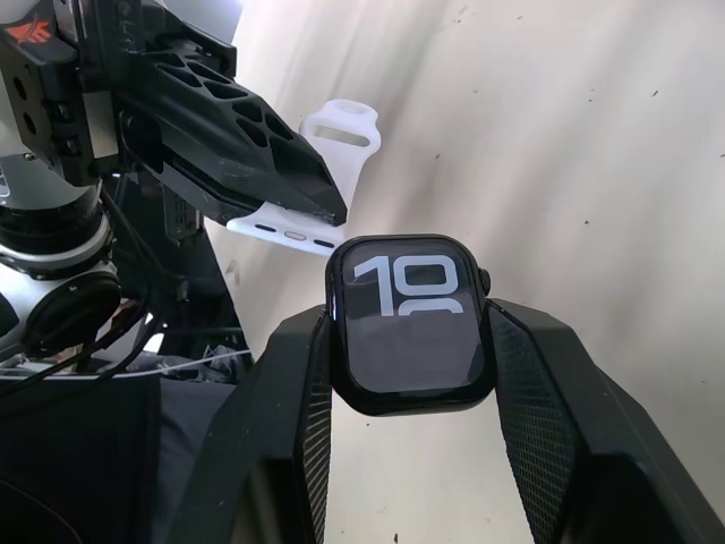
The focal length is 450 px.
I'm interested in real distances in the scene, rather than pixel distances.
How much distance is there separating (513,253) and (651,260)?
0.041 metres

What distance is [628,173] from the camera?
0.119 metres

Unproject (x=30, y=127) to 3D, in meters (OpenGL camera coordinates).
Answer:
(-0.106, 0.046, -0.142)

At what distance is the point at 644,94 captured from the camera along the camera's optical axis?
0.397ft

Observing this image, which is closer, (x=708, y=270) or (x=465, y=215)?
(x=708, y=270)

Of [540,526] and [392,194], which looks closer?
[540,526]

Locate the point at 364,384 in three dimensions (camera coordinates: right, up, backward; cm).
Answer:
(0.1, -2.3, -8.9)

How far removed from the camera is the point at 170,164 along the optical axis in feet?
0.439

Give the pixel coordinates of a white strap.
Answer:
[324, 147]

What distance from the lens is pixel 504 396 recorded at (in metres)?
0.088

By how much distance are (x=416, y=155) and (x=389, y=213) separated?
0.093 ft

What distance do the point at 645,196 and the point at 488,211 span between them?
0.051 meters

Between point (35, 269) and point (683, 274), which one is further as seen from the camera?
point (35, 269)

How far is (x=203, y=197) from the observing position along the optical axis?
0.130 meters

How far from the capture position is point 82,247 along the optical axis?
28.6 cm

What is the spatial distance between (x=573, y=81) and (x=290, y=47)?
31.5 centimetres

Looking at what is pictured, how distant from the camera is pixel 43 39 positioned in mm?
125

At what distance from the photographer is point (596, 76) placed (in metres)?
0.135
